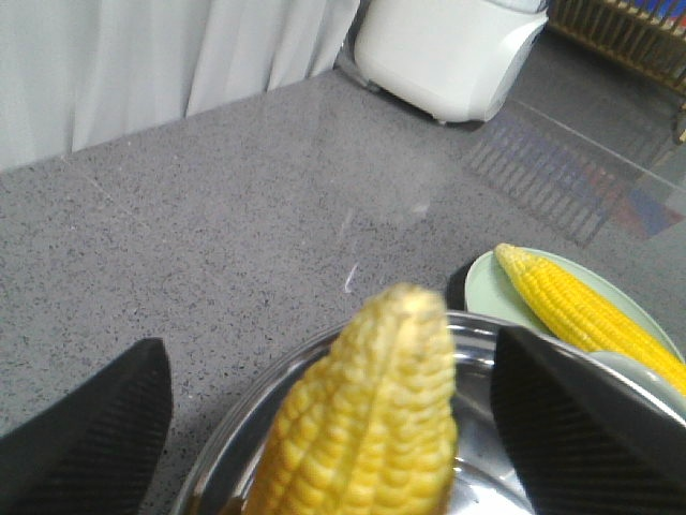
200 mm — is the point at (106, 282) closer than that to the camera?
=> No
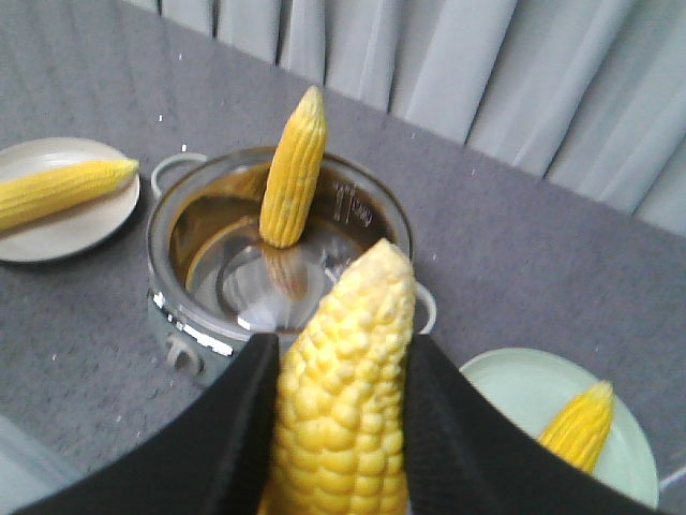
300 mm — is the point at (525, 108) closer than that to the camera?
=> No
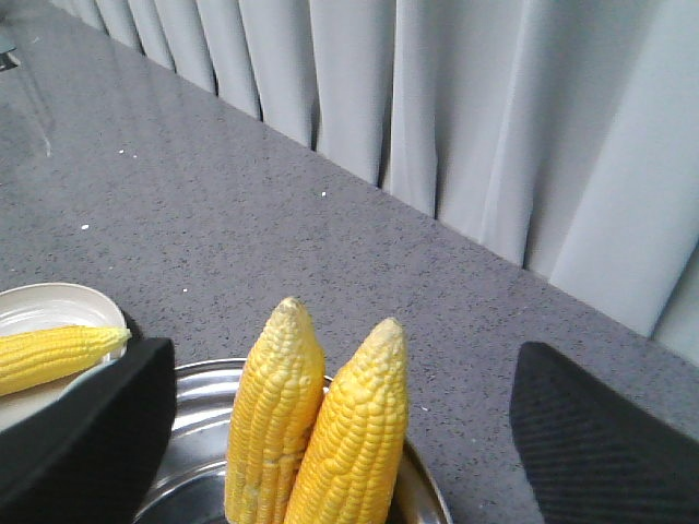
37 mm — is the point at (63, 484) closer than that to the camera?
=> No
